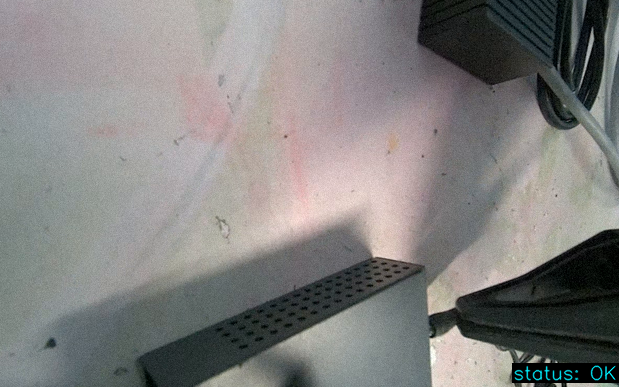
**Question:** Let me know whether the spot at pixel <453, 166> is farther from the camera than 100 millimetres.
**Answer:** Yes.

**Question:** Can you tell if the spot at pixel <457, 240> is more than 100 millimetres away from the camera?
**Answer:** Yes.

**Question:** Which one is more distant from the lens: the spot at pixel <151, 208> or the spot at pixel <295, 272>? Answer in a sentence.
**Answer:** The spot at pixel <295, 272>, it's more distant.

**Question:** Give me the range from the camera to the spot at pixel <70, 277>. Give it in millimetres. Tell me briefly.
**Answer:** About 81 millimetres from the camera.

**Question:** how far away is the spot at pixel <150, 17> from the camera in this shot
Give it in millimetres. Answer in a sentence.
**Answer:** I'd estimate 94 millimetres.

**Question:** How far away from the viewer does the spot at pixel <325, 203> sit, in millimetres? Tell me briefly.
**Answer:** 135 millimetres.

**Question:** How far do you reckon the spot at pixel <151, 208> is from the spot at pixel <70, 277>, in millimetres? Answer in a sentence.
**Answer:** I get 26 millimetres.

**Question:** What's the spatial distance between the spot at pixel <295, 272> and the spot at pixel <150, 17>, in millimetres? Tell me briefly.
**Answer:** Estimated: 86 millimetres.

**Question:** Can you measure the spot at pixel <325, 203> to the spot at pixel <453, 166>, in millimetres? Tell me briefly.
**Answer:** Estimated: 88 millimetres.

